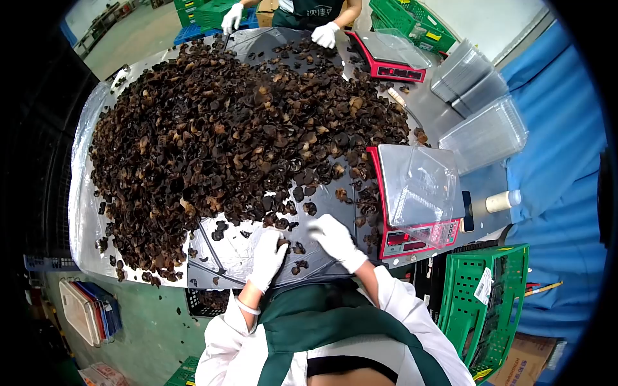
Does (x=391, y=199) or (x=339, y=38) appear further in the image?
(x=339, y=38)

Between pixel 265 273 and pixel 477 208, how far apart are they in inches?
34.08

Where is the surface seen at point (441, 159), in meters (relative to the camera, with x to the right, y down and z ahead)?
(0.411, -0.119, 0.514)

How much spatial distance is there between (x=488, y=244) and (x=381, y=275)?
723 millimetres

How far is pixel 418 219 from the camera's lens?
1.499ft

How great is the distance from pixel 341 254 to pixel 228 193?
327mm

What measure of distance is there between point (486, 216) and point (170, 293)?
2.08 meters

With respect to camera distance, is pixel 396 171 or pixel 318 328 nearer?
pixel 318 328

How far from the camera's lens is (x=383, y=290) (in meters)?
0.36

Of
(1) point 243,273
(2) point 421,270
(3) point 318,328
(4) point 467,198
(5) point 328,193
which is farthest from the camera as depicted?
(2) point 421,270

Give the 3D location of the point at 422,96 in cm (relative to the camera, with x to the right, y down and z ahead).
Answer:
(57.5, -51.6, 79.9)

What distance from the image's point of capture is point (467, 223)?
0.60 m

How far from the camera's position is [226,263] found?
48.2 centimetres

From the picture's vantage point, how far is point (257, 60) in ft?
2.13

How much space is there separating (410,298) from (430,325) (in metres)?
0.09

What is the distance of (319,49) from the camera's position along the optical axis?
686mm

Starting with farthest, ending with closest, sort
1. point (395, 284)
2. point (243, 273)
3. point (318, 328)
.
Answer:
point (243, 273)
point (395, 284)
point (318, 328)

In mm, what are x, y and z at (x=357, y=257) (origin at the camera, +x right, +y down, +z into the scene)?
(107, 135, 424)

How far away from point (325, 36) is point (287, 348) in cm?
93.5

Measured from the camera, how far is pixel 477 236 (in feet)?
2.02

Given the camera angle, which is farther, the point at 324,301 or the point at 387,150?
the point at 387,150

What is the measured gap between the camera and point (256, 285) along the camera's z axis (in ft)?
1.34

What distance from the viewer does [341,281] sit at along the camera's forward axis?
0.51 metres
